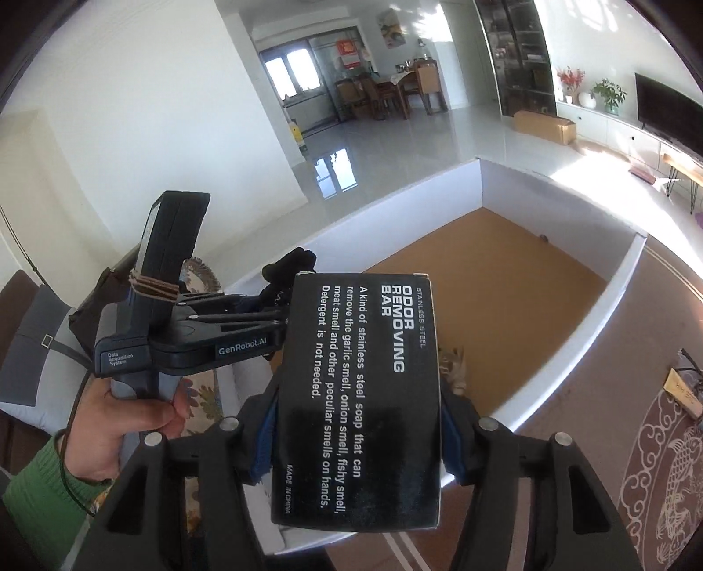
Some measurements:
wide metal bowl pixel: wide metal bowl not visible
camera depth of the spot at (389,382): 3.4 inches
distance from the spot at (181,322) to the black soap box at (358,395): 4.9 inches
